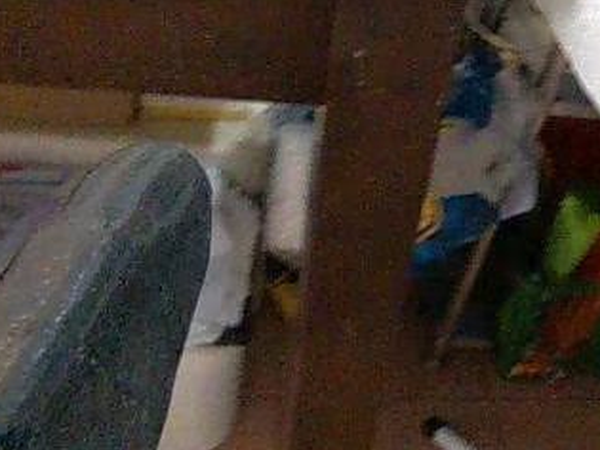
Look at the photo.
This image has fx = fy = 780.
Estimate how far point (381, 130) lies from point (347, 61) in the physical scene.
4.6 centimetres
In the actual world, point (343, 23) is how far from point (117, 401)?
28.8 centimetres
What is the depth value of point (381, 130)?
38.6 centimetres
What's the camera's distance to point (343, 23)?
34.1 centimetres
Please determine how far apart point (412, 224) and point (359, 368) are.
12.9 centimetres
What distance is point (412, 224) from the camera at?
43.0 centimetres
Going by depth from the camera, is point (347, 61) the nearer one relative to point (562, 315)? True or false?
true
